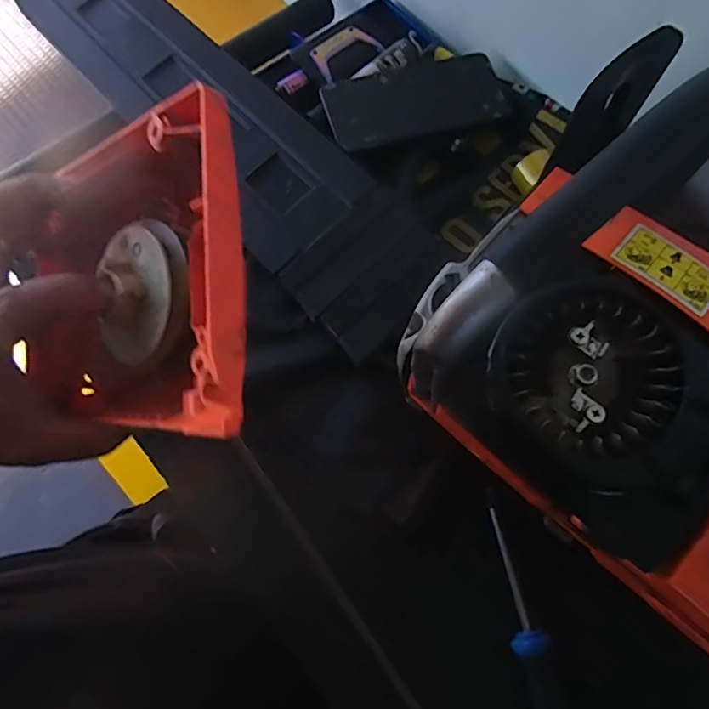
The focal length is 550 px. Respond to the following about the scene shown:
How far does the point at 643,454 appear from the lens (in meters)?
0.289

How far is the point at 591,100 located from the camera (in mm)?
342

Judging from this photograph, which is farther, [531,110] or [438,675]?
[531,110]

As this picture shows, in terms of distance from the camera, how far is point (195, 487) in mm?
410

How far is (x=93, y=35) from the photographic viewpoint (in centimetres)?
55.8

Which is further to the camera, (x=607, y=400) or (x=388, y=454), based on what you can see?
(x=388, y=454)

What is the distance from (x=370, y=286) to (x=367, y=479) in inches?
5.99

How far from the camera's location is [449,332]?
250 mm

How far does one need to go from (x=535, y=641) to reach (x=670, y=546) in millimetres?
138

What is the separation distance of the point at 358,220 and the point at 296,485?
222 mm

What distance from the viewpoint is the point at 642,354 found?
0.311 meters

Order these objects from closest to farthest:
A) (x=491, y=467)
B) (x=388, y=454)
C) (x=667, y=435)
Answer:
(x=667, y=435)
(x=491, y=467)
(x=388, y=454)

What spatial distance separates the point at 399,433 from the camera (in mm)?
424

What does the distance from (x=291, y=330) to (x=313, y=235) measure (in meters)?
0.085

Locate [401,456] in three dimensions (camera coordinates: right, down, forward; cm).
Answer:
(3.6, 7.9, 42.2)

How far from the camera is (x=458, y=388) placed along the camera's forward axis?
12.54 inches

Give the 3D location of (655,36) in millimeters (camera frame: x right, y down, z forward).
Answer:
(192, -203, 348)

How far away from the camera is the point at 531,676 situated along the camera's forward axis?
0.369 m

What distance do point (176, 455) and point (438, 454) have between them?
195 mm

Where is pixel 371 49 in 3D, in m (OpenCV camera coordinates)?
(0.016, -0.294, 0.527)

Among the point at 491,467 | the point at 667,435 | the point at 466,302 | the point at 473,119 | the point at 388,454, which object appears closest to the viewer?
the point at 466,302

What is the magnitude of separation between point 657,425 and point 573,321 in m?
0.071

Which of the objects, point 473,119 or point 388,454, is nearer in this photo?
point 388,454
